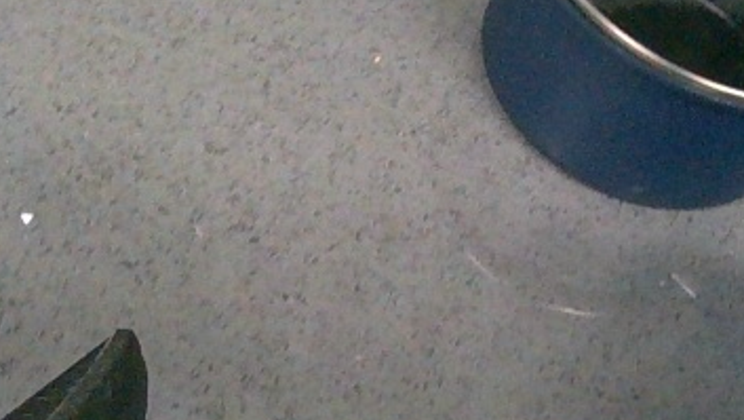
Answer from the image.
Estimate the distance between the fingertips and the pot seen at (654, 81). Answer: 21.8 cm
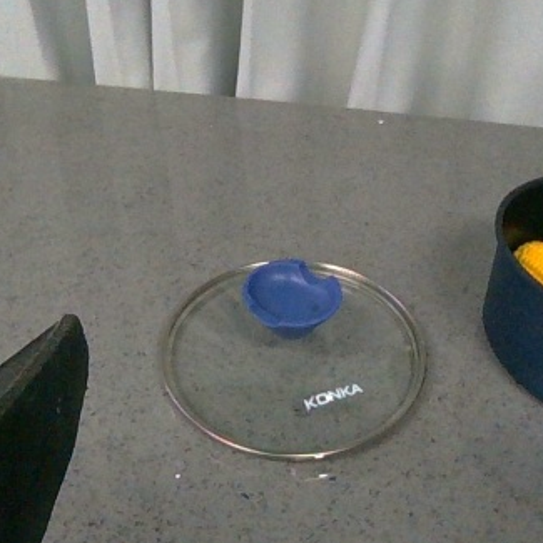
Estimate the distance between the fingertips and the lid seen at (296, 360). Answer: 33.2 cm
